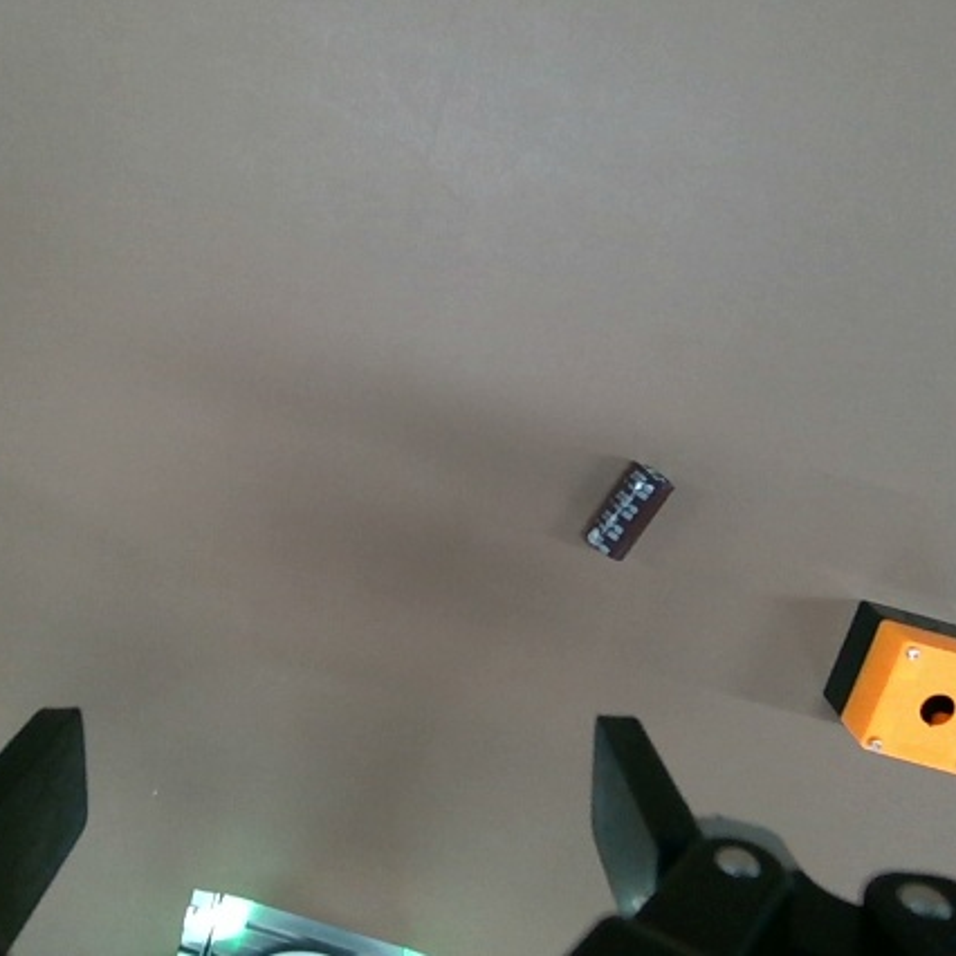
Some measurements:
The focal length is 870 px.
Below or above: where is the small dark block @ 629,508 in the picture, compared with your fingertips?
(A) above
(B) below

A

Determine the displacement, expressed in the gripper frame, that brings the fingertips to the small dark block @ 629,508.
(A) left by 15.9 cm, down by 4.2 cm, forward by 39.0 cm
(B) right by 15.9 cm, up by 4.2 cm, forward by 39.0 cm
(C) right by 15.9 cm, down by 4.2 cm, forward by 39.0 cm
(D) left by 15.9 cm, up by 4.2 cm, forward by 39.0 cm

C

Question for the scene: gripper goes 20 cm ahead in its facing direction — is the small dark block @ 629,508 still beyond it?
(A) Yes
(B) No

A

